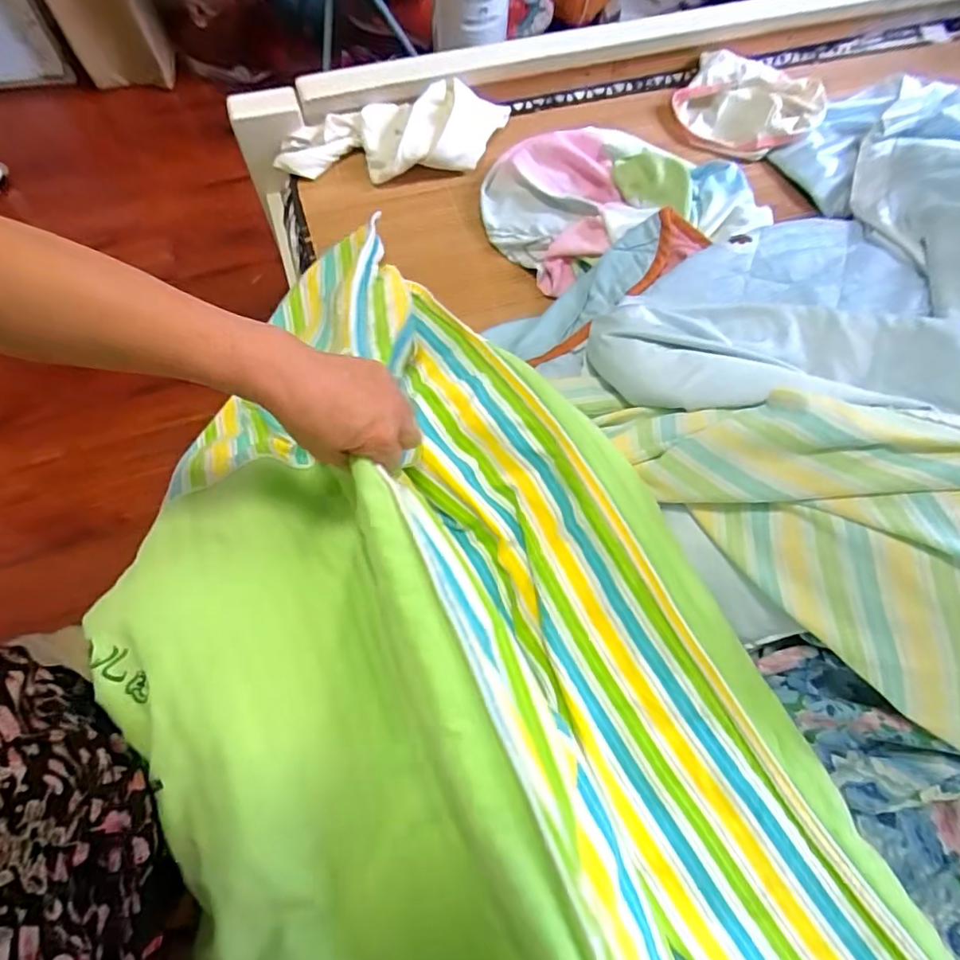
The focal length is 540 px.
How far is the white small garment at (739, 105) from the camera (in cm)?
82.9
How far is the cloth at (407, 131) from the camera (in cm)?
76.9
